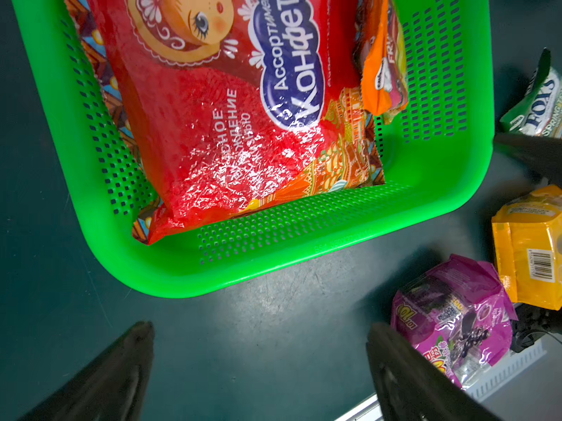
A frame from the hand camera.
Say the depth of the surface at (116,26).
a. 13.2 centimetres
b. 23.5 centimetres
a
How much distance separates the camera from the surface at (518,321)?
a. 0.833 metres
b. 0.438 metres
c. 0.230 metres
b
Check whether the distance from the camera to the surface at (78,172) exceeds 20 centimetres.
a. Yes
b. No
b
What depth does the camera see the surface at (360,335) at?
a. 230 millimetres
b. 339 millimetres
b
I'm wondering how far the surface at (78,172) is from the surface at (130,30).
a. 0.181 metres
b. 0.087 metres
b
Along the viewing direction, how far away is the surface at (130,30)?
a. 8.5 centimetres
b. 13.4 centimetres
b
